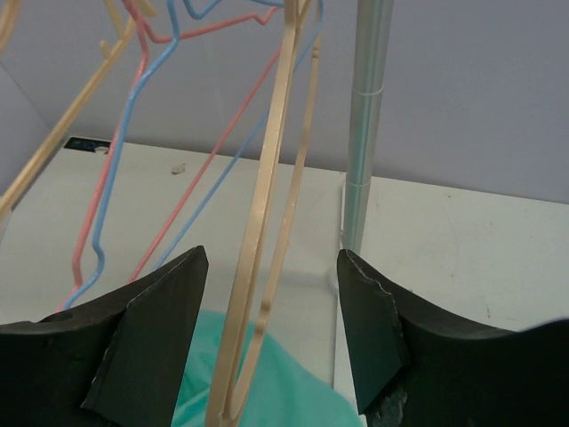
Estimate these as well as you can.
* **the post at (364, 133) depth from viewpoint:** 26.7 centimeters.
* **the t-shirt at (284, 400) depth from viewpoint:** 41.6 centimeters.
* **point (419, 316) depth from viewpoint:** 8.1 centimeters.
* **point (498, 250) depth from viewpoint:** 56.1 centimeters.
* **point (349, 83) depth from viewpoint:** 52.6 centimeters.
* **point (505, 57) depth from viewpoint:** 43.8 centimeters.
